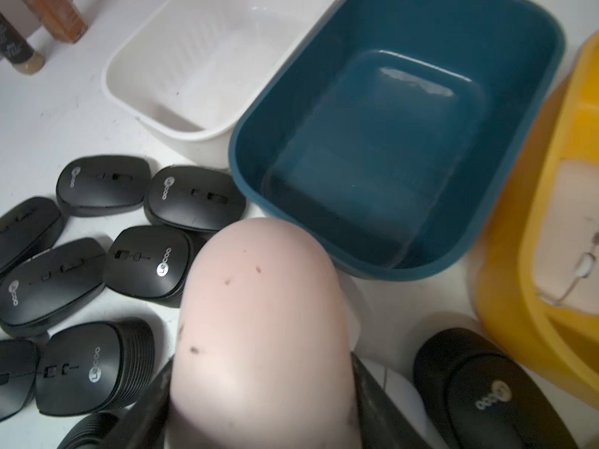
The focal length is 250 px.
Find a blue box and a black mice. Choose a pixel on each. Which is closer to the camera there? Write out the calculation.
Blue box: at (393, 147), depth ~ 23.3 cm
Black mice: at (148, 260), depth ~ 19.9 cm
Depths: 19.9 < 23.3
Closer: black mice
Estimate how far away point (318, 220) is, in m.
0.217
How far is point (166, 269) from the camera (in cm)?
19.3
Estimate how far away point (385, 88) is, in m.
0.257
